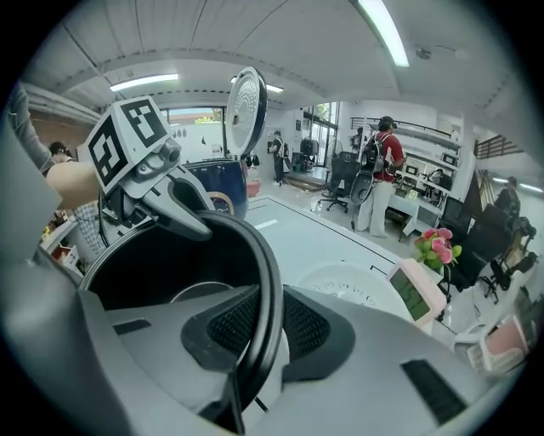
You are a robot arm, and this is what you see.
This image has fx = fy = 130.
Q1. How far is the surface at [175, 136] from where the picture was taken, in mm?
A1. About 2698 mm from the camera.

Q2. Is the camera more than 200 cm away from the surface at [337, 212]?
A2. Yes

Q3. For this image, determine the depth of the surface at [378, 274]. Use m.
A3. Depth: 0.255 m.

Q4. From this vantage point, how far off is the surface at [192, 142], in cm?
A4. Its depth is about 305.5 cm.

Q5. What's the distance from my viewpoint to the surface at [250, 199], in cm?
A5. About 66.4 cm from the camera.

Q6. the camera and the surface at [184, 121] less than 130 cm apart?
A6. No

